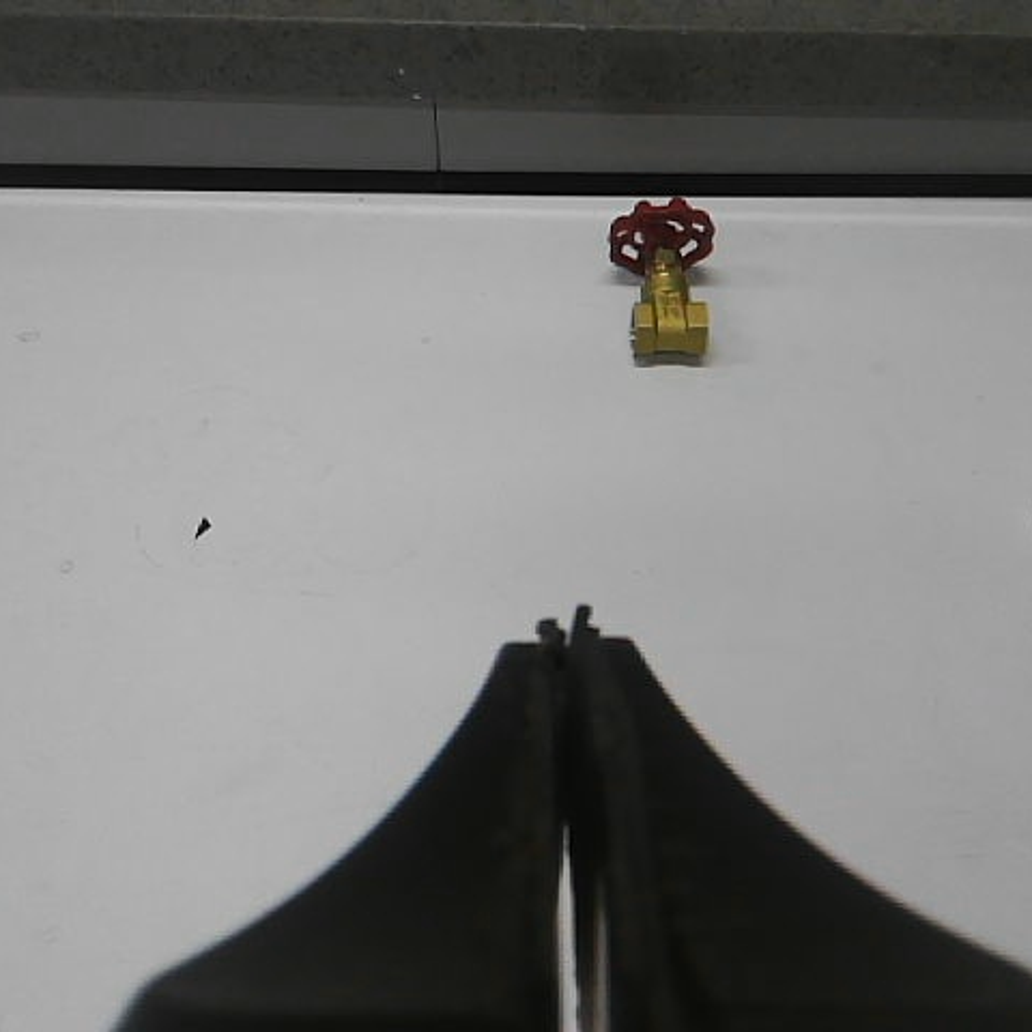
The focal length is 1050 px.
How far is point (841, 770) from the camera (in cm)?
36.0
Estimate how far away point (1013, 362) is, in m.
0.496
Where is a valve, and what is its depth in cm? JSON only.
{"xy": [656, 241], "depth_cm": 50.3}
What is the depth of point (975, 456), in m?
0.456
